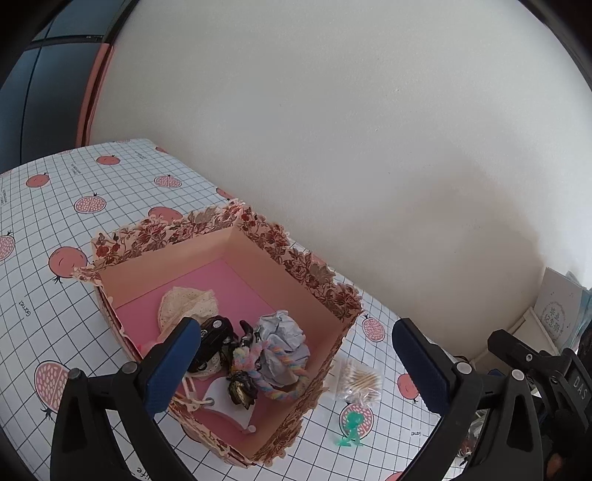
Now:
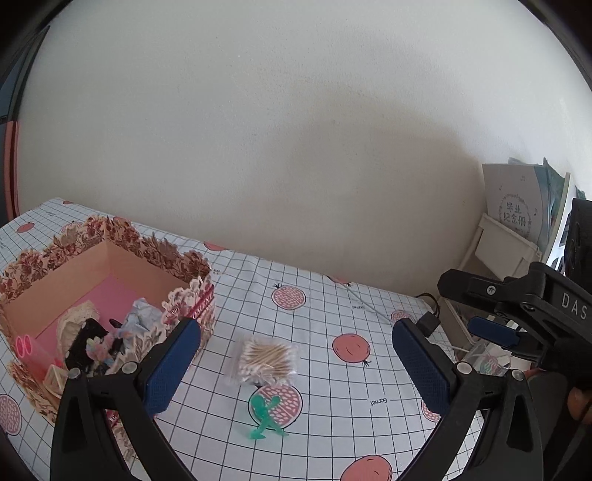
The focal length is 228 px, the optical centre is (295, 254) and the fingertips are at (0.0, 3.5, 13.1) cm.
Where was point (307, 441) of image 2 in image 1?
[370, 453]
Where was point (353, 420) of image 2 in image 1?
[399, 443]
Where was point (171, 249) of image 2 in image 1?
[326, 274]
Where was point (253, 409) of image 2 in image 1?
[342, 422]
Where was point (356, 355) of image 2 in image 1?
[410, 393]
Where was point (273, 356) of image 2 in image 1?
[368, 382]
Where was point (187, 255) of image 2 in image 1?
[341, 286]
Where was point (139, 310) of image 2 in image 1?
[282, 323]
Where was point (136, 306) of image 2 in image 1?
[280, 318]
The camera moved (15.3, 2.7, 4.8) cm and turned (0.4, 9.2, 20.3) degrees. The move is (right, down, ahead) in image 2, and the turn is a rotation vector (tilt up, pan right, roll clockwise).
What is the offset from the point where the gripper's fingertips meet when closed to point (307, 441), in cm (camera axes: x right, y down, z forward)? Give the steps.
In image 1: (370, 453)
Lens distortion: too large to triangulate
Depth by eye ≈ 19.2 cm
Right of the camera ≈ 1.4 cm
Down from the camera ≈ 21.2 cm
Offset = (right, down, depth) - fingertips = (1.4, 21.2, 19.2) - (0.0, 3.5, 13.1) = (1.4, 17.7, 6.1) cm
Between the fingers? no
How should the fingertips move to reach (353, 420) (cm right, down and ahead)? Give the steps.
In image 1: (399, 443)
Lens distortion: too large to triangulate
Depth by eye ≈ 22.8 cm
Right of the camera ≈ 7.5 cm
Down from the camera ≈ 21.3 cm
Offset = (right, down, depth) - fingertips = (7.5, 21.3, 22.8) - (0.0, 3.5, 13.1) = (7.5, 17.8, 9.7) cm
Between the fingers? no
